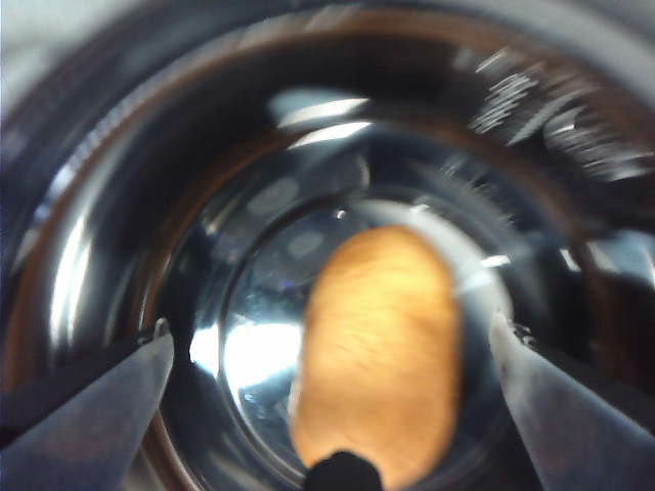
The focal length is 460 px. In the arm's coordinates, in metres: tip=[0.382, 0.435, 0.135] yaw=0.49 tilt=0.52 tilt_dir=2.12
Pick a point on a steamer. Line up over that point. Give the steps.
Steamer: pixel (124, 205)
Spot straight below the gripper: (336, 331)
Offset right in the image ≈ -0.074 m
Offset up in the image ≈ 0.042 m
Image right, in the arm's axes = (cos(yaw), sin(yaw)) = (cos(0.49), sin(0.49)) = (0.882, 0.471)
Image up, in the arm's axes = (-sin(yaw), cos(yaw)) = (-0.471, 0.882)
Move = offset right · image right + offset up · image up = -0.074 · (0.882, 0.471) + 0.042 · (-0.471, 0.882) = (-0.085, 0.002) m
Goal = tip + move = (0.382, 0.435) + (-0.085, 0.002) = (0.297, 0.437) m
Length of the move = √((-0.085)² + 0.002²) = 0.085 m
Already lined up (within 0.02 m)? 0.085 ≥ 0.02, so no
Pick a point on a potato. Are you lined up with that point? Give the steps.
Potato: pixel (379, 349)
Spot straight below the gripper: (336, 331)
Offset right in the image ≈ 0.013 m
Offset up in the image ≈ -0.005 m
Image right, in the arm's axes = (cos(yaw), sin(yaw)) = (cos(0.49), sin(0.49)) = (0.882, 0.471)
Image up, in the arm's axes = (-sin(yaw), cos(yaw)) = (-0.471, 0.882)
Move = offset right · image right + offset up · image up = 0.013 · (0.882, 0.471) + (-0.005) · (-0.471, 0.882) = (0.014, 0.002) m
Goal = tip + move = (0.382, 0.435) + (0.014, 0.002) = (0.396, 0.437) m
Length of the move = √(0.014² + 0.002²) = 0.014 m
Lined up (within 0.02 m)? 0.014 < 0.02, so yes
